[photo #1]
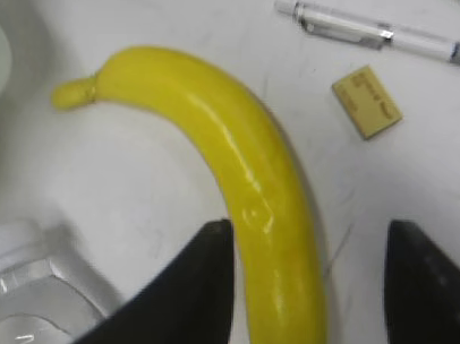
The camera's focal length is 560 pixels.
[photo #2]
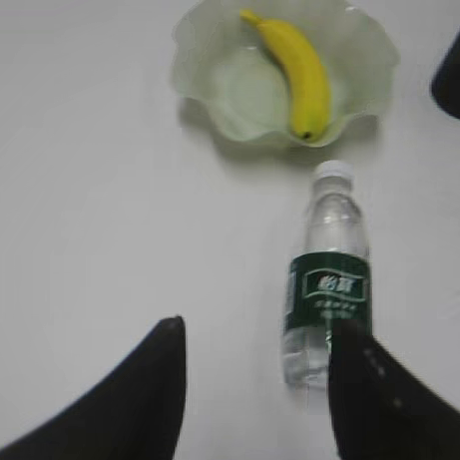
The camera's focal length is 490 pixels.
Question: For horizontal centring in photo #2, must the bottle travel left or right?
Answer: left

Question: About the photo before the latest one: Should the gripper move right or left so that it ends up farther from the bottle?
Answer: right

